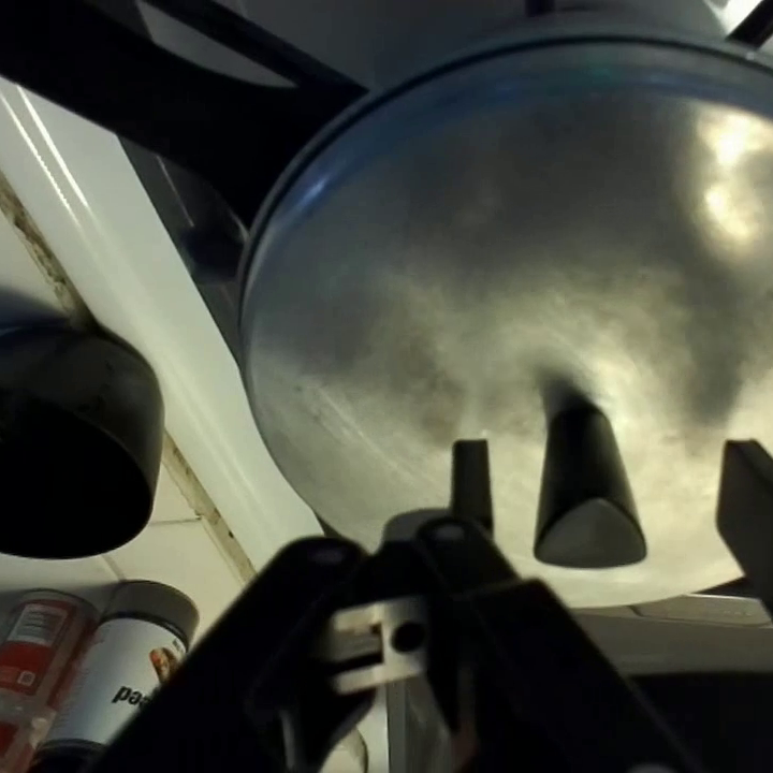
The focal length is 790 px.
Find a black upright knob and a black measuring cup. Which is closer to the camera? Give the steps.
Black upright knob: pixel (588, 484), depth: about 15.2 cm
Black measuring cup: pixel (20, 428), depth: about 31.4 cm
Compare the depths: 15.2 < 31.4
Closer: black upright knob
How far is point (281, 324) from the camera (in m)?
0.168
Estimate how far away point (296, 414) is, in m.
0.185
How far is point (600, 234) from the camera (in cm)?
14.6
